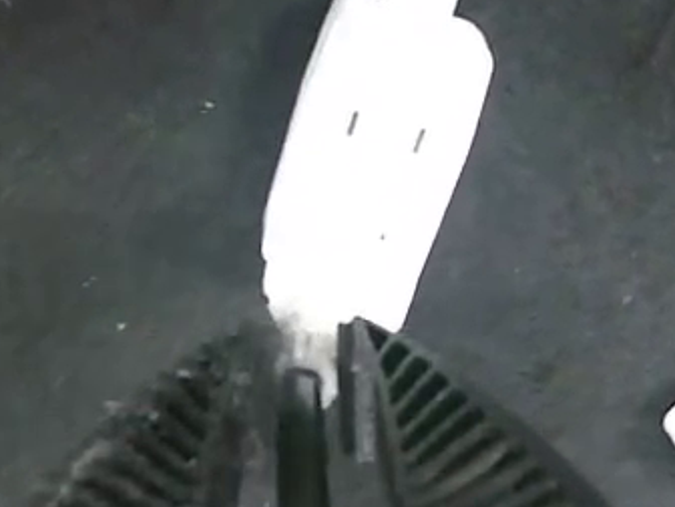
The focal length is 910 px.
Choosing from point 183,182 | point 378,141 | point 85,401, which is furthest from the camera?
point 85,401

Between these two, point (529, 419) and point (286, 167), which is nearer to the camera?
point (286, 167)

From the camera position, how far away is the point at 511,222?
183mm

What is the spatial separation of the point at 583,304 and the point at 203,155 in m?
0.086

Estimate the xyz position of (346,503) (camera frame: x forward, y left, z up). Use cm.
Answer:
(21.3, -0.2, -5.8)

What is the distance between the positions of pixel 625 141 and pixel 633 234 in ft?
0.069

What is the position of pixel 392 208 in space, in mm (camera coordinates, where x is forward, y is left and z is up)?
(156, -9, 8)

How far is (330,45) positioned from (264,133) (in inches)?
1.12

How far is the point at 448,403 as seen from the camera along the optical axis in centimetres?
11.1

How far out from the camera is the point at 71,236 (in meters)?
0.182

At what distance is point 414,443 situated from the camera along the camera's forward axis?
10.5 centimetres

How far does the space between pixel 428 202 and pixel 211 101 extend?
45 mm

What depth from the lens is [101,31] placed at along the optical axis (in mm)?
163

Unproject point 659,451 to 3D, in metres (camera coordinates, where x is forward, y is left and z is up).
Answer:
(0.214, -0.076, -0.047)

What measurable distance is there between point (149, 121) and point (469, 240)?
0.067 metres

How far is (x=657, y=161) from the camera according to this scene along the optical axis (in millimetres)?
177

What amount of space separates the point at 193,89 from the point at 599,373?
0.108 metres

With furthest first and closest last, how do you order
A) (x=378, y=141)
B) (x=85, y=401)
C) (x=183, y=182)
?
(x=85, y=401), (x=183, y=182), (x=378, y=141)

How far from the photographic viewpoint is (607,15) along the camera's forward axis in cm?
16.3

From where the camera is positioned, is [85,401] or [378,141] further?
[85,401]

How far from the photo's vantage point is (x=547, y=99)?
0.171 meters

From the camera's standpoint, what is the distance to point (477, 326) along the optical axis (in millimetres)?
196

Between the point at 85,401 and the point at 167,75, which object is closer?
the point at 167,75
